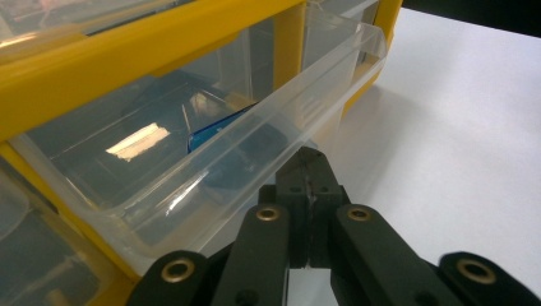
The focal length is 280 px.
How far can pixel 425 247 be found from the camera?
159 mm

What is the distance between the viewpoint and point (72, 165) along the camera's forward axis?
188mm

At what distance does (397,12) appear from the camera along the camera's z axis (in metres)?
0.218

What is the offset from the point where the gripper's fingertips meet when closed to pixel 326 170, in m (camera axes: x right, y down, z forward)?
(0.009, -0.002, -0.022)

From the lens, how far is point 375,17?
221 mm

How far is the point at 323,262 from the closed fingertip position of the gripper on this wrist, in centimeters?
4.2

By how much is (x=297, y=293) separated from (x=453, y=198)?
0.403 ft

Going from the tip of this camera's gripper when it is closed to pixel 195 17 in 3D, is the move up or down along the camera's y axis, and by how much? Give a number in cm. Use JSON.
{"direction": "up", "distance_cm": 4.9}

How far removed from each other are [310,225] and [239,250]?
0.085 feet

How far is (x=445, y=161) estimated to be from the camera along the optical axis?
20.5cm

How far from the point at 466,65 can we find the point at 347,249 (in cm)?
33.0

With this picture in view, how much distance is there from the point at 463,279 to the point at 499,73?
332mm

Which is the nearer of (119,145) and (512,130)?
(119,145)

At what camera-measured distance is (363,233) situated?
0.065 metres

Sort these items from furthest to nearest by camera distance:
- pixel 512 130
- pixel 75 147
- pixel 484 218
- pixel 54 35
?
pixel 512 130 > pixel 75 147 > pixel 484 218 > pixel 54 35

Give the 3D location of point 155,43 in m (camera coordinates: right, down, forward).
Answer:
(-0.032, -0.031, 0.077)

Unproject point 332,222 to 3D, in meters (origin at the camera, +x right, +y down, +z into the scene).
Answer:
(0.016, 0.018, 0.073)

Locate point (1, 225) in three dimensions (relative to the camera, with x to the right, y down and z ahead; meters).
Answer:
(-0.061, 0.016, 0.063)

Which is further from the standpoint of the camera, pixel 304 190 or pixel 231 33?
pixel 231 33

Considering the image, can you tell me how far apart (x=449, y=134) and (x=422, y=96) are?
0.053 meters

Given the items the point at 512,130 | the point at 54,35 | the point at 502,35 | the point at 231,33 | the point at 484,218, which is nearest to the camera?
the point at 54,35

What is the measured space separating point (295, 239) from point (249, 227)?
1.8 centimetres

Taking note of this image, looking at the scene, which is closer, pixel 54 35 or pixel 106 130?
pixel 54 35

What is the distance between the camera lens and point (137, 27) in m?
0.075

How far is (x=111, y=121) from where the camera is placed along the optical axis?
0.711ft

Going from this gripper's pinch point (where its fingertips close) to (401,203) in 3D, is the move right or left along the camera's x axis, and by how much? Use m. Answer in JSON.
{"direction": "right", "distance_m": 0.075}

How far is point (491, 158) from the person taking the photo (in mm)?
208
